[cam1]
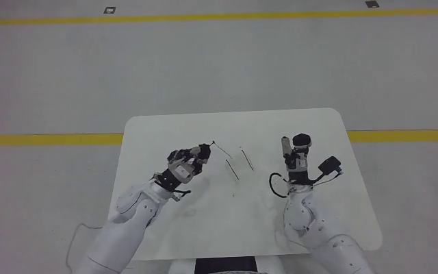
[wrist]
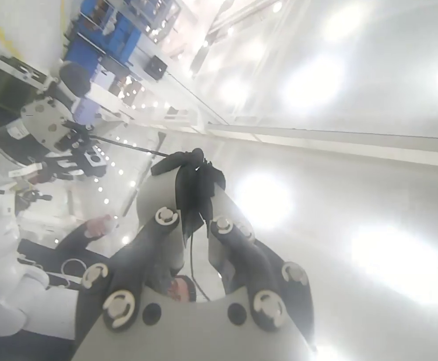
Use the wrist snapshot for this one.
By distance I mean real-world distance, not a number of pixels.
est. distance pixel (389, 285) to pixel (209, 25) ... 7.02 m
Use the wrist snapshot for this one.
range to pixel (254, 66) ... 5.38 m
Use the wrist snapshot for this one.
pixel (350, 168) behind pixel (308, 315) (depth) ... 3.65 m
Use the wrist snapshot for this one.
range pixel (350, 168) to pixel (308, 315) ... 4.28 m
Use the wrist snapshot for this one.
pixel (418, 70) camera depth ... 3.20 m
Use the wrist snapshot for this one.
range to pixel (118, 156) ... 6.22 m
